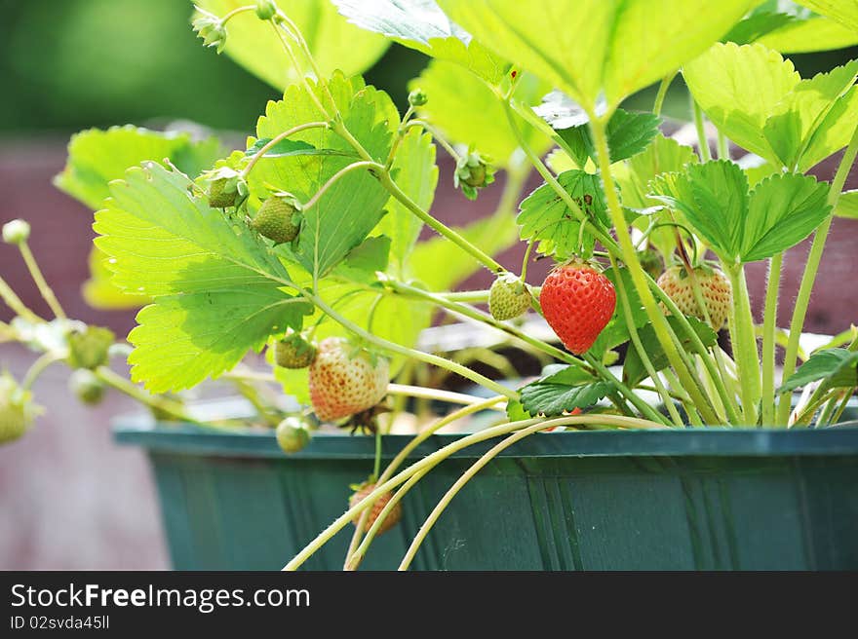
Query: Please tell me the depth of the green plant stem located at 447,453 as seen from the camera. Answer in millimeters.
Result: 514 millimeters
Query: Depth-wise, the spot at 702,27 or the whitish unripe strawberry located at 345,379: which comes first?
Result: the spot at 702,27
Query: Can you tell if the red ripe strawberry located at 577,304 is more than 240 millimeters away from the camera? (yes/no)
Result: yes
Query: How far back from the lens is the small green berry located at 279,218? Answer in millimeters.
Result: 484 millimeters
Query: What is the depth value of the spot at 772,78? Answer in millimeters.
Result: 496 millimeters
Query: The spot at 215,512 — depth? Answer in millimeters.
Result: 695 millimeters
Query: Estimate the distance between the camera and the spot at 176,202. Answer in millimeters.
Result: 502 millimeters
